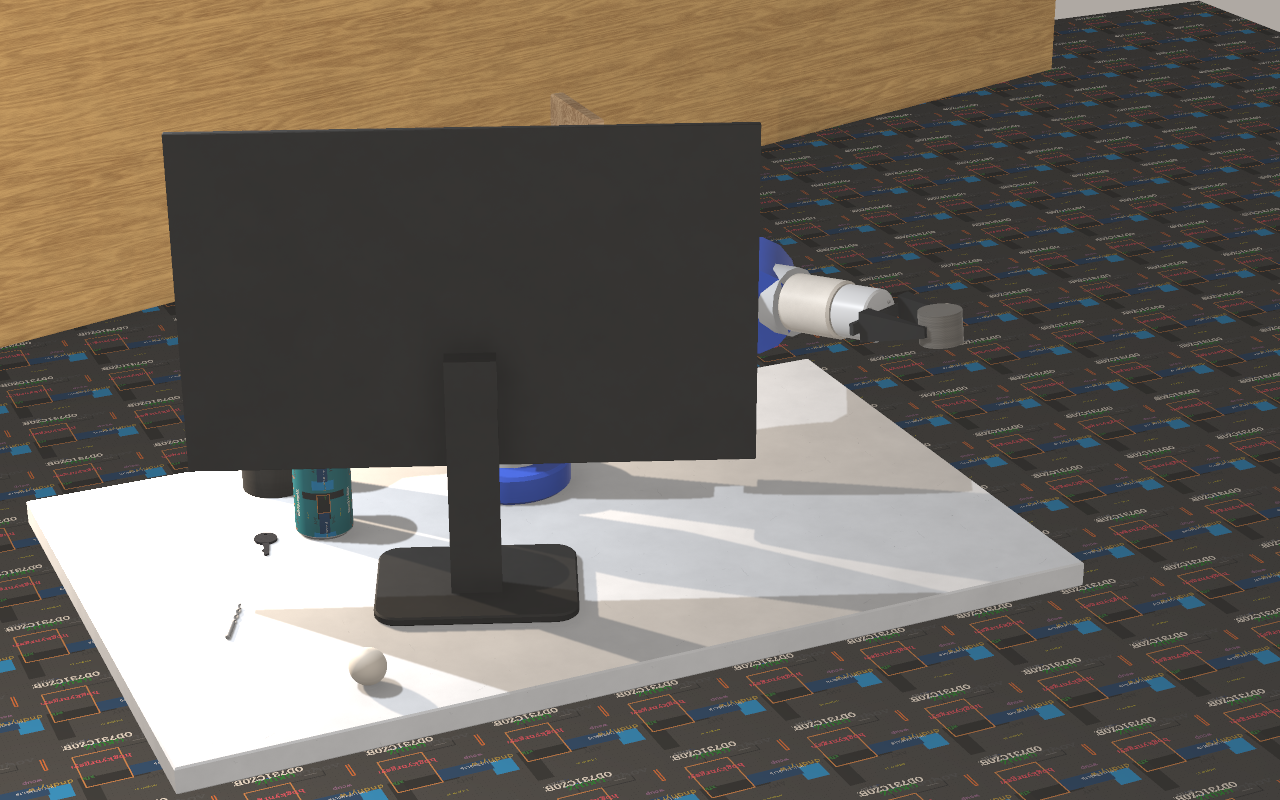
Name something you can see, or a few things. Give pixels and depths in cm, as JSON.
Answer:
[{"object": "monitor", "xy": [467, 319], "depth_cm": 269.4}, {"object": "key", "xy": [265, 541], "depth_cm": 292.2}]

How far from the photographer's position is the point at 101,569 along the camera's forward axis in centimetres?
286.7

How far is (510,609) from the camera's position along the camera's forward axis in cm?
275.7

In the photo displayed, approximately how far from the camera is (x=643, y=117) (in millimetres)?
6990

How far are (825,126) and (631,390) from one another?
189.32 inches

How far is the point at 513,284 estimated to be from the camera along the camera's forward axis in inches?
105.54

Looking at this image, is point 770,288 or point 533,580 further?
point 770,288

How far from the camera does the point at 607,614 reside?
2.767 metres

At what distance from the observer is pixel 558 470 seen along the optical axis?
3.027 m

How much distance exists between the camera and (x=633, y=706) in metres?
4.443

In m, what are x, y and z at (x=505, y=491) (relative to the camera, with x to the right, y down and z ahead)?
(-0.156, 0.106, 3.004)

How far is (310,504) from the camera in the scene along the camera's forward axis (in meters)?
2.912

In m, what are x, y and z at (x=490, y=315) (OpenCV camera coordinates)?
(-0.156, -0.088, 2.693)

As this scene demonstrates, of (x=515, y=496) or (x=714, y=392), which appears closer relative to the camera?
(x=714, y=392)

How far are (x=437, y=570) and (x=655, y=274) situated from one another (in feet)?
1.402

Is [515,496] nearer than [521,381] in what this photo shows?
No

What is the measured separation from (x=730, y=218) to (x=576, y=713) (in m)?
1.912

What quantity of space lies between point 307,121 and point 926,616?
377.5 cm
